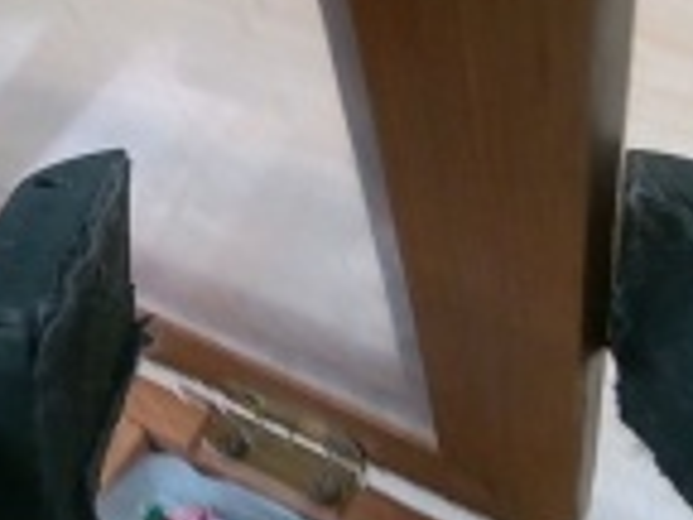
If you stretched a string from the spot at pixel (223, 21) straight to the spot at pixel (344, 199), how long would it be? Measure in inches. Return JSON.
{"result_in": 0.8}

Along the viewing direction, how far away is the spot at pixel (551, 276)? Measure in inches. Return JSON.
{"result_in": 3.3}

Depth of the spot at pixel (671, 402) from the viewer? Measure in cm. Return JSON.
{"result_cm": 9.1}

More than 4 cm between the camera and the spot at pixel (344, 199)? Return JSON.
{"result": true}

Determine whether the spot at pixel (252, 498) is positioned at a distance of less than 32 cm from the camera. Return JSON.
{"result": true}

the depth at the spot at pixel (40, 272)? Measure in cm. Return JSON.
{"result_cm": 7.6}

